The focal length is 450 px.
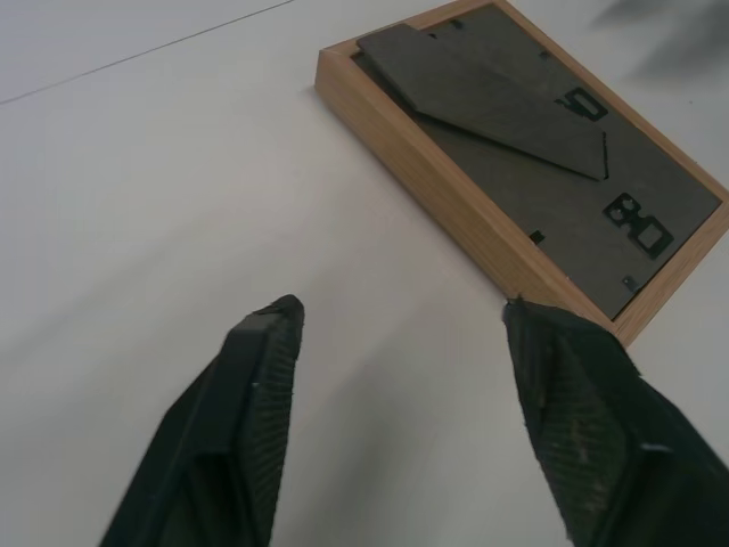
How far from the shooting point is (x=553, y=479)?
77mm

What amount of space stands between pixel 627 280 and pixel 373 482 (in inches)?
4.66

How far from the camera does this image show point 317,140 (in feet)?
0.636

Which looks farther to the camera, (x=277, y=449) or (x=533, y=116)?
(x=533, y=116)

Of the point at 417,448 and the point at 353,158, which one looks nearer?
the point at 417,448

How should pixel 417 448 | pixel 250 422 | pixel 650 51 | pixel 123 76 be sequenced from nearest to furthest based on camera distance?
pixel 250 422, pixel 417 448, pixel 123 76, pixel 650 51

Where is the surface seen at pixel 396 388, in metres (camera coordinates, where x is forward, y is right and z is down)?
(0.147, 0.010, 0.037)

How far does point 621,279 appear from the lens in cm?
16.7

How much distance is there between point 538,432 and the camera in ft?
0.271

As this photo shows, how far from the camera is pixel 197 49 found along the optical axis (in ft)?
0.667

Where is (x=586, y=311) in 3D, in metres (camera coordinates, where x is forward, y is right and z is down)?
(0.156, 0.077, 0.013)

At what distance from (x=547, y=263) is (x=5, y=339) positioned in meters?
0.180

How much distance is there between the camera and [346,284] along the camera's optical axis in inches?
6.54

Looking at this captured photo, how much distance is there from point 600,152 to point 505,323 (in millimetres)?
136

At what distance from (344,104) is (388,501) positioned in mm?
154

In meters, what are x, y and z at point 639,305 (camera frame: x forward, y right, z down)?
(0.164, 0.101, 0.011)

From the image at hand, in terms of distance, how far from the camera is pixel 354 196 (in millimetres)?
185

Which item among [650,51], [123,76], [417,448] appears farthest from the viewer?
[650,51]

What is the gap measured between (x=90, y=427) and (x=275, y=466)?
8.5 cm

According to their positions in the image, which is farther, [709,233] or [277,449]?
[709,233]

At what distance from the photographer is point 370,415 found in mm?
140

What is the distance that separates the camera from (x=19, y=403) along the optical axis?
5.05 inches

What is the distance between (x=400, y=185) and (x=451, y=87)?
0.155 feet
